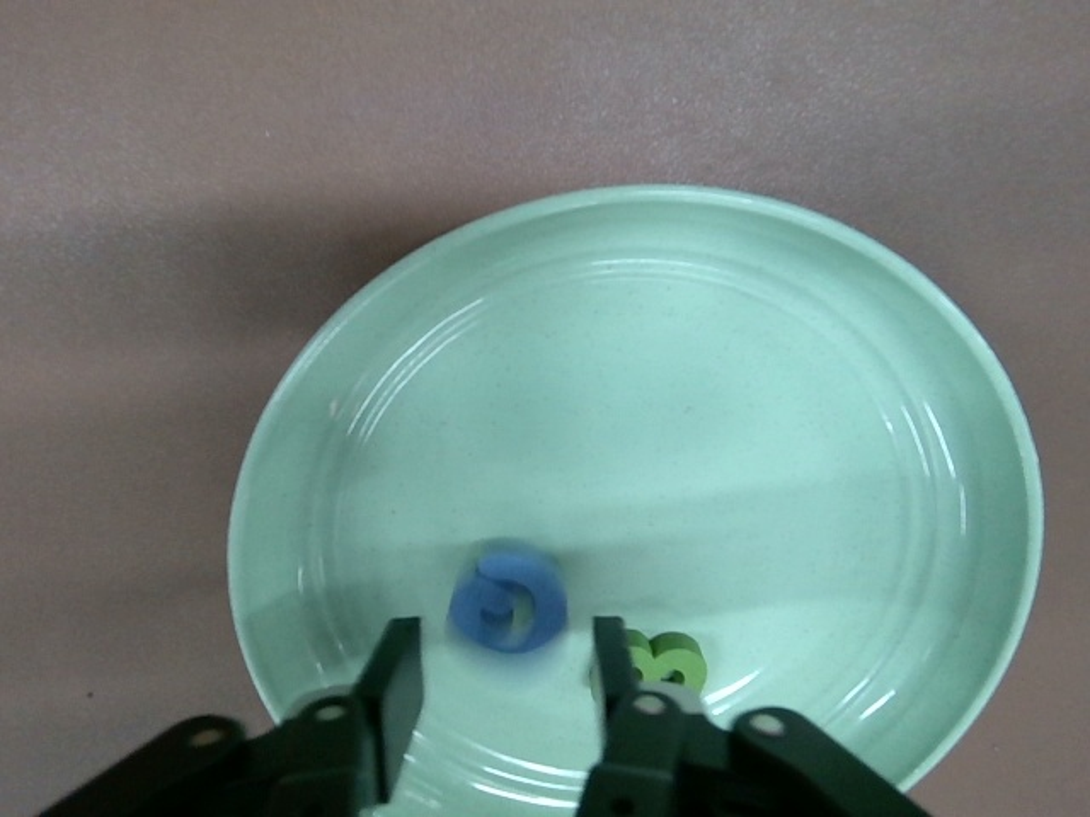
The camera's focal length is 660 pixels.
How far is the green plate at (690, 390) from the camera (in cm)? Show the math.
Actual size ≈ 18.5 cm
Edge pixels: (230, 528), (1035, 465)
Apparent size = √((1035 - 230)² + (528 - 465)²) = 807 px
Depth = focal length × actual size / apparent size = 660 × 18.5 / 807 = 15.1 cm
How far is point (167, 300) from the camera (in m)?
0.16
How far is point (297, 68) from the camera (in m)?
0.15
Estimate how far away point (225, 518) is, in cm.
18.1
